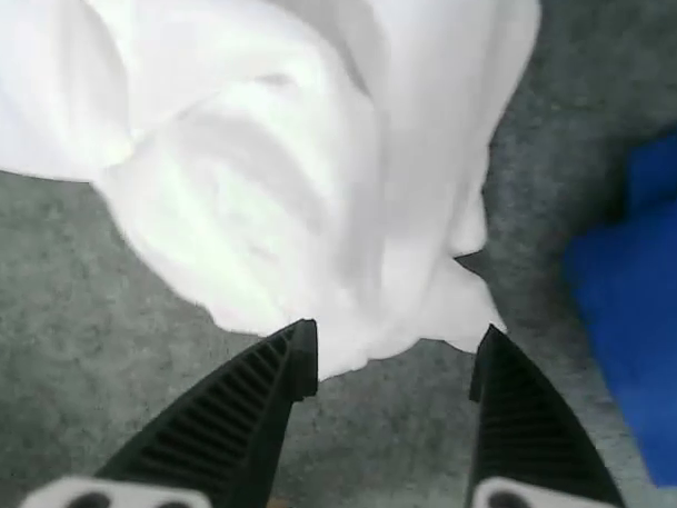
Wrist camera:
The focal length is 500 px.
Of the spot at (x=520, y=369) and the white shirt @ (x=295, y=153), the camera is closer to the spot at (x=520, y=369).
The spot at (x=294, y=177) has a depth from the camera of 0.177 m.
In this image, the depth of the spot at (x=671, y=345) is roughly 0.176 m.
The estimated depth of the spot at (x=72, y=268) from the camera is 0.206 m.
